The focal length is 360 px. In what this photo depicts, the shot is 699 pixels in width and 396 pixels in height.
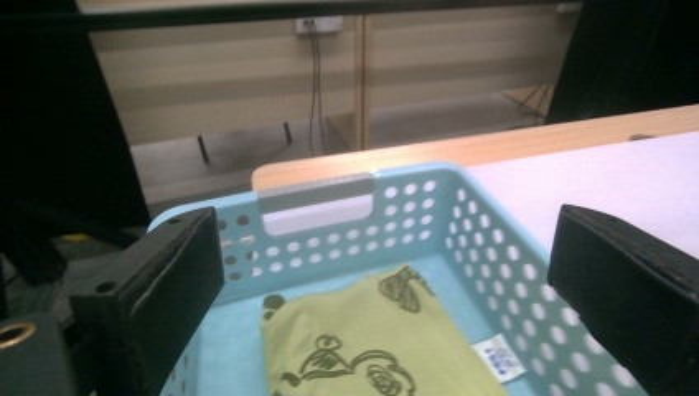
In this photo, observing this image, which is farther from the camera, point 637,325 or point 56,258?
point 56,258

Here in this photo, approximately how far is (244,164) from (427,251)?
142.0 centimetres

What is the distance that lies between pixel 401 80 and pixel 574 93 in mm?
660

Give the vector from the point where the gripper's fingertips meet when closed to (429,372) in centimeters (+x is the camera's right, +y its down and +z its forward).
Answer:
(3.6, 9.3, 9.0)

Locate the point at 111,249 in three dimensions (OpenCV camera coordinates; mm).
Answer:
(-786, 175, 1175)

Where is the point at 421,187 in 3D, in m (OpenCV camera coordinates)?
(0.054, -0.007, 0.263)

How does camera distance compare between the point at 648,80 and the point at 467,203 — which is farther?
the point at 648,80

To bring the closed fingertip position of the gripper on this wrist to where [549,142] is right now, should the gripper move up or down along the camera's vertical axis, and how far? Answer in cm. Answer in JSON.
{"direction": "up", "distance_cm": 8.3}

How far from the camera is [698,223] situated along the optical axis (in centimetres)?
33.0

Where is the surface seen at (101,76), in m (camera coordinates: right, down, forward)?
(-0.596, -0.291, 0.854)

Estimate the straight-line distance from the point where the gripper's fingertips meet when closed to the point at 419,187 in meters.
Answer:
0.16

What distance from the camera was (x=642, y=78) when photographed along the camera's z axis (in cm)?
126.7

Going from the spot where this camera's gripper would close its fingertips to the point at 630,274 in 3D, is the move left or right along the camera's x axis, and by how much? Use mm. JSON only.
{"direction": "right", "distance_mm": 44}

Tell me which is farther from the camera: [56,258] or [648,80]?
[648,80]

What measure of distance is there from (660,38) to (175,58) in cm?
161.7

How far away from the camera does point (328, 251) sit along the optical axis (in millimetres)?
270

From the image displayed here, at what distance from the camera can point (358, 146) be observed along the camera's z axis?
1.60m

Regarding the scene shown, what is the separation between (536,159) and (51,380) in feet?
1.52

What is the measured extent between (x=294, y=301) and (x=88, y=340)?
16.8cm

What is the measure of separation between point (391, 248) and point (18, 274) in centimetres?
134.4

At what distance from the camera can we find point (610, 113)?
1.36m

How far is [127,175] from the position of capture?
101.3cm

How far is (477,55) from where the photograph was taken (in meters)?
1.53

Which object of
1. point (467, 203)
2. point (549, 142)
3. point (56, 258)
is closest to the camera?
point (467, 203)

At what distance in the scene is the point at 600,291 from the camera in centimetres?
7.5

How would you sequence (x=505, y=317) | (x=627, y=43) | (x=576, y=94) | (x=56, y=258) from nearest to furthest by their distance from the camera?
(x=505, y=317) → (x=56, y=258) → (x=627, y=43) → (x=576, y=94)

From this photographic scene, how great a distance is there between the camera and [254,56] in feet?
4.05
